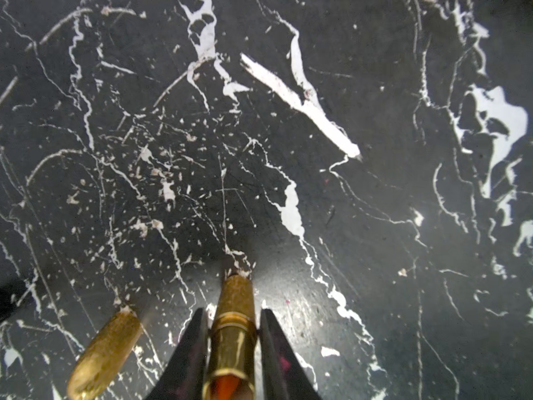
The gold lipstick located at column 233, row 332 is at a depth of 3 inches.
